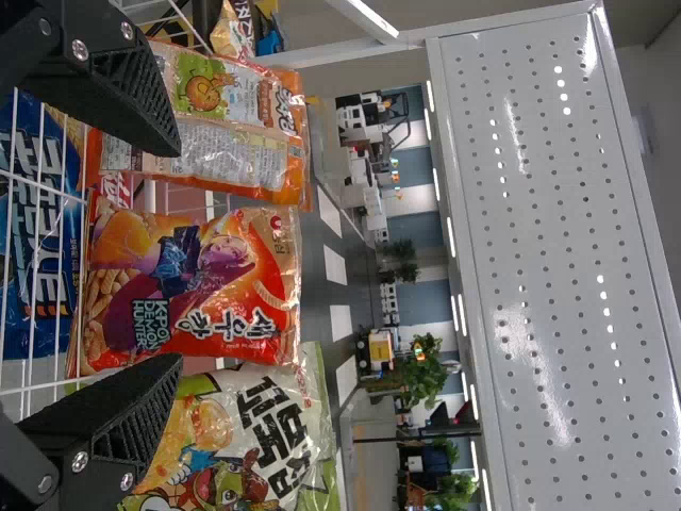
Query: What depth does the camera see pixel <300, 36> at? Reply in plain English.
Result: Depth: 200.2 cm.
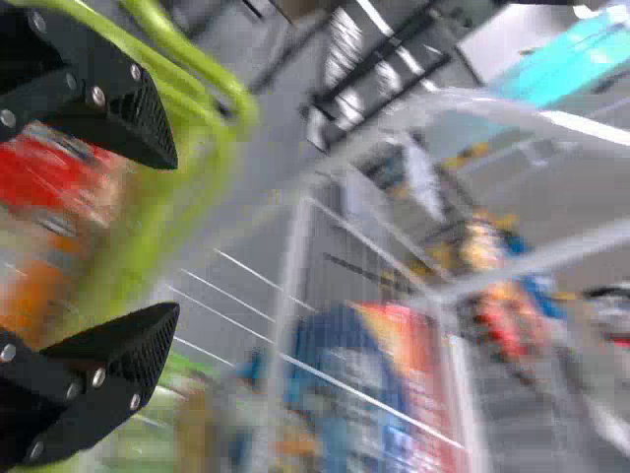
Query: What depth does the camera see pixel <324, 136> at? Reply in plain English.
Result: Depth: 261.3 cm.
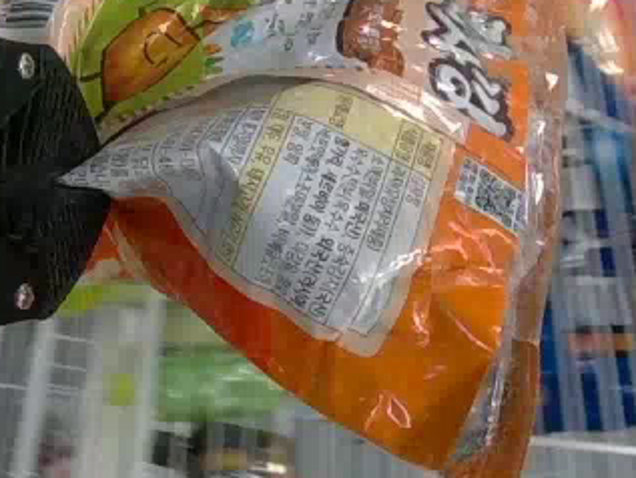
Query: What depth does the camera see pixel <594, 346> at? Reply in plain English.
Result: Depth: 41.2 cm.
